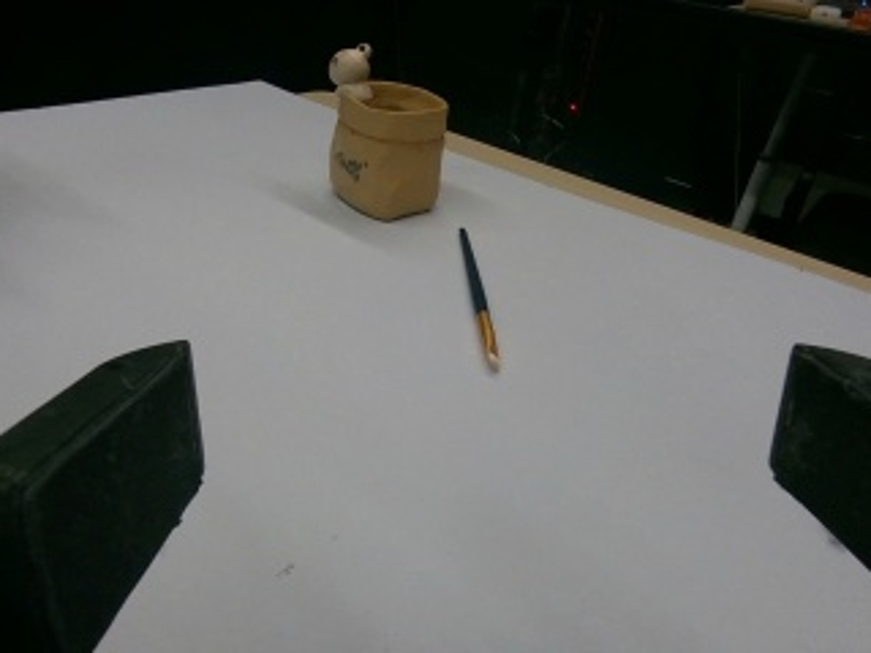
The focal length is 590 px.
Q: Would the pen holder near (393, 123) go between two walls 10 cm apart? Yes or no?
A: yes
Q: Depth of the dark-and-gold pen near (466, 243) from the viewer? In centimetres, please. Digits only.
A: 38.3
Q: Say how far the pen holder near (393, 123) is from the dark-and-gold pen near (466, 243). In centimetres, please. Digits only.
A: 8.9
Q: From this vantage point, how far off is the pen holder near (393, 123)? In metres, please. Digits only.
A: 0.373
